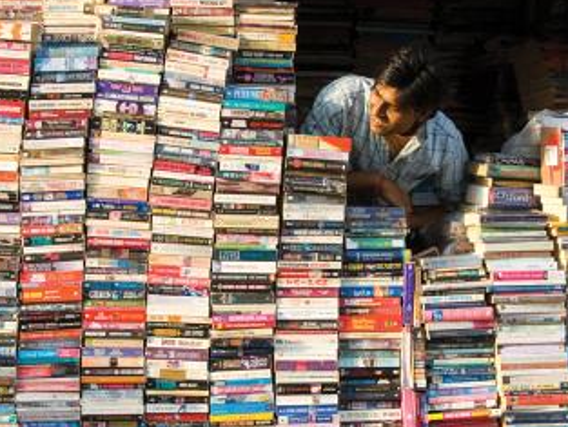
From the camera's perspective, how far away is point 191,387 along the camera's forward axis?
5.90 metres

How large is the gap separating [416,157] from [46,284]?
180cm

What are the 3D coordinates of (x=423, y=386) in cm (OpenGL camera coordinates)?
(59, -73, -594)

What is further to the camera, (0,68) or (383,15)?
(383,15)

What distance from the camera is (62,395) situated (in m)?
5.82

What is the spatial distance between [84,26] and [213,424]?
180 centimetres

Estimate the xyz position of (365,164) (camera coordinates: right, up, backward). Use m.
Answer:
(0.37, 0.22, -6.42)

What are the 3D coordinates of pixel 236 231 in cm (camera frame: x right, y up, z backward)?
(-20, -8, -599)

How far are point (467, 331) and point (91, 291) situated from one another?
5.31 ft

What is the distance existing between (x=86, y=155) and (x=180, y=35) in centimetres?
66

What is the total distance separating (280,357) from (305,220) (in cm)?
59

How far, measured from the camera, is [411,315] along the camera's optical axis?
6.03 meters

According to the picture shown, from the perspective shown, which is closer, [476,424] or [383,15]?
[476,424]

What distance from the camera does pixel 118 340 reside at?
5867 mm

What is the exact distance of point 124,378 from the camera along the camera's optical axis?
230 inches

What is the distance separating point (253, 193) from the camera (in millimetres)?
6019

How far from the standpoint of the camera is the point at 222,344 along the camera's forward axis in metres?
5.95

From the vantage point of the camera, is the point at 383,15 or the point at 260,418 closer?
the point at 260,418

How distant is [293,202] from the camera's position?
238 inches

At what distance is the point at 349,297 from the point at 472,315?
1.75 ft

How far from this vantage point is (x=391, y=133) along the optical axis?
6326 mm
